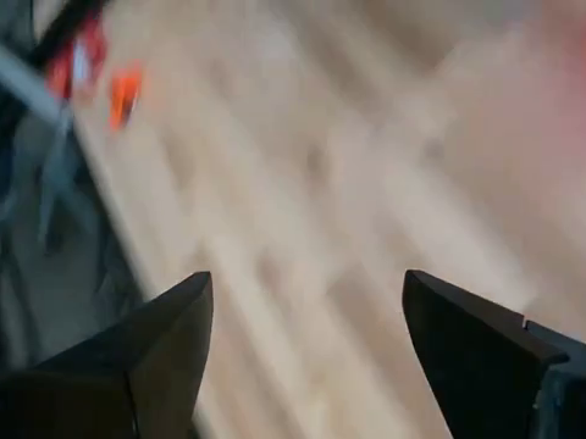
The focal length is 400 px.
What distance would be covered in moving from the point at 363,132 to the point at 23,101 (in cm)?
59.4

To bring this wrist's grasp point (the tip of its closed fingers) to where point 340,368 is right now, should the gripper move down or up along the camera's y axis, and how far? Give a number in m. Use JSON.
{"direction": "down", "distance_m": 0.109}

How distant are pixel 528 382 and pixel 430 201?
27.9 cm

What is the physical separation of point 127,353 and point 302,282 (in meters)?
0.313

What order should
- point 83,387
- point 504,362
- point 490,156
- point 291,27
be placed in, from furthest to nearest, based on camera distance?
1. point 291,27
2. point 490,156
3. point 504,362
4. point 83,387

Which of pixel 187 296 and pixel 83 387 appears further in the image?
pixel 187 296

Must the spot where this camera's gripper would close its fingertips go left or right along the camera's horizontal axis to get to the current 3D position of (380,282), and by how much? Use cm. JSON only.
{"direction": "right", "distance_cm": 6.7}

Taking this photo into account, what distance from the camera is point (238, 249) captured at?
40.8cm

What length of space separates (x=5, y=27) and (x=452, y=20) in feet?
1.993

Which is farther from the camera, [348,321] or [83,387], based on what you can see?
[348,321]

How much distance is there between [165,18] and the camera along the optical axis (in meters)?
0.515

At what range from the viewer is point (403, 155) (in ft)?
1.131

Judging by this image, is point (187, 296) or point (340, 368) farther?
point (340, 368)

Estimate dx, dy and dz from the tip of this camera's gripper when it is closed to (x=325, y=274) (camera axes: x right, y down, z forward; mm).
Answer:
(23, 31, 252)

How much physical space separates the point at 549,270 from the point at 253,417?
0.279 meters

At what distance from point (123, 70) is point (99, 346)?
567 millimetres

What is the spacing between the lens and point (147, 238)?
1.548 ft

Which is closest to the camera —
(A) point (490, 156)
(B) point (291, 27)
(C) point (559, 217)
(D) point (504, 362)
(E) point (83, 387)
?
(E) point (83, 387)

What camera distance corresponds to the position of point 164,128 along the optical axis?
0.486 meters

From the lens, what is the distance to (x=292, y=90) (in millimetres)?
407

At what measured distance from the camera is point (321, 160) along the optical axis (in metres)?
0.380

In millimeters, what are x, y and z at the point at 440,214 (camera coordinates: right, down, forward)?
(118, -4, 324)

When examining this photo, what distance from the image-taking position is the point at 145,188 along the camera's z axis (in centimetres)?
48.6

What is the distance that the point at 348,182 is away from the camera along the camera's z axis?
36.4 centimetres

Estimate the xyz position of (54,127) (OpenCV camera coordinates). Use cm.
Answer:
(-37.3, -14.4, 60.2)

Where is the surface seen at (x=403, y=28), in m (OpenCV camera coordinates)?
(0.099, -0.173, 0.362)

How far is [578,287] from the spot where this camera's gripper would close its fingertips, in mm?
253
